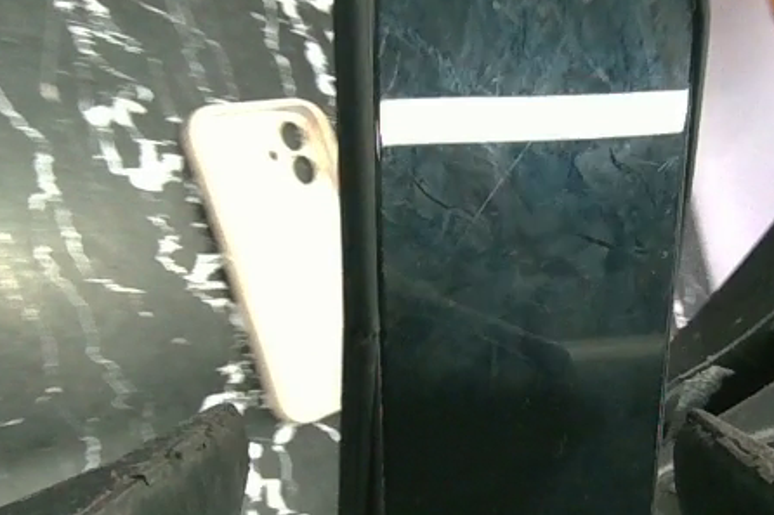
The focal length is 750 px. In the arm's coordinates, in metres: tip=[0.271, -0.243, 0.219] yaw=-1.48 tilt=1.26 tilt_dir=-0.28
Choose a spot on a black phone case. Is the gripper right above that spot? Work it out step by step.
Black phone case: at (356, 345)
Where the gripper would land: (458, 424)
Error right in the image ≈ -0.027 m
Error up in the image ≈ 0.012 m
Image right, in the arm's axes = (cos(yaw), sin(yaw)) = (cos(-1.48), sin(-1.48)) = (0.091, -0.996)
Image up, in the arm's axes = (-sin(yaw), cos(yaw)) = (0.996, 0.091)
Move = error right × image right + error up × image up = -0.027 × (0.091, -0.996) + 0.012 × (0.996, 0.091) = (0.009, 0.028) m
New position = tip + move = (0.271, -0.243) + (0.009, 0.028) = (0.280, -0.215) m
Length of the move = √(0.009² + 0.028²) = 0.029 m
Lined up (within 0.02 m)? 0.029 ≥ 0.02, so no
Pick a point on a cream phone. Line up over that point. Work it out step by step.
Cream phone: at (269, 276)
Where the gripper would land: (458, 424)
Error right in the image ≈ 0.079 m (measured in the arm's xy plane; from this camera angle, the point appears left of the landing spot)
Error up in the image ≈ 0.088 m
Image right, in the arm's axes = (cos(yaw), sin(yaw)) = (cos(-1.48), sin(-1.48)) = (0.091, -0.996)
Image up, in the arm's axes = (-sin(yaw), cos(yaw)) = (0.996, 0.091)
Move = error right × image right + error up × image up = 0.079 × (0.091, -0.996) + 0.088 × (0.996, 0.091) = (0.095, -0.071) m
New position = tip + move = (0.271, -0.243) + (0.095, -0.071) = (0.366, -0.314) m
Length of the move = √(0.095² + (-0.071)²) = 0.119 m
Lined up to begin with (within 0.02 m)? 0.119 ≥ 0.02, so no
